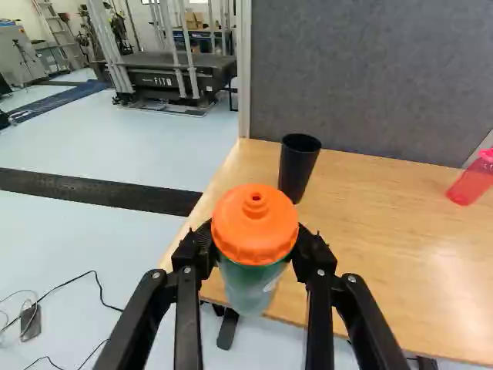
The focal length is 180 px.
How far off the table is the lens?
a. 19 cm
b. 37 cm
b.
